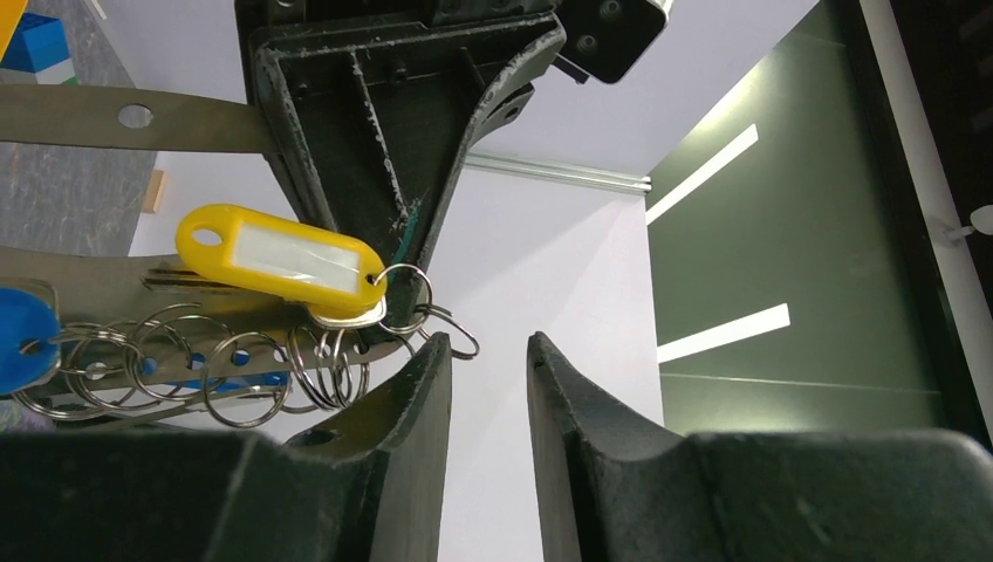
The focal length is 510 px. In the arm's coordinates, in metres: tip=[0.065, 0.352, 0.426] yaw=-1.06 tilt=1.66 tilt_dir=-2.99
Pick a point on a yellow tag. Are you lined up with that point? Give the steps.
Yellow tag: pixel (298, 262)
Where the gripper would land if lowered vertically: (369, 333)
Gap right in the picture ≈ 0.025 m (measured in the arm's xy plane; from this camera angle, the point appears left of the landing spot)
Gap up in the picture ≈ -0.011 m (measured in the arm's xy plane; from this camera angle, the point appears above the landing spot)
Picture right, in the arm's axes = (cos(yaw), sin(yaw)) = (cos(-1.06), sin(-1.06)) = (0.489, -0.872)
Picture up, in the arm's axes = (-sin(yaw), cos(yaw)) = (0.872, 0.489)
Move = gap right × picture right + gap up × picture up = 0.025 × (0.489, -0.872) + (-0.011) × (0.872, 0.489) = (0.003, -0.027) m
Goal = tip + move = (0.065, 0.352) + (0.003, -0.027) = (0.068, 0.325) m
Length of the move = √(0.003² + (-0.027)²) = 0.027 m
Lined up (within 0.02 m)? 0.027 ≥ 0.02, so no
